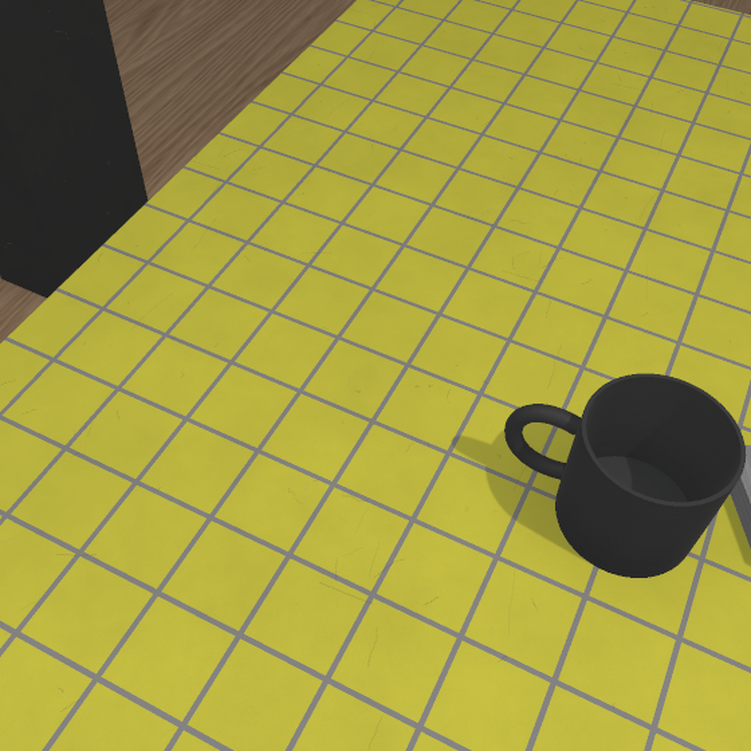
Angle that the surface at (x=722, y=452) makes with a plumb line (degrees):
0
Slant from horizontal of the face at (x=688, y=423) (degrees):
90
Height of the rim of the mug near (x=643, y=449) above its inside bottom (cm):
7.3
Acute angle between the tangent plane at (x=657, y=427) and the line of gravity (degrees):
1
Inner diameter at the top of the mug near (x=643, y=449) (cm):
7.6
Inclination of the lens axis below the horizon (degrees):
51
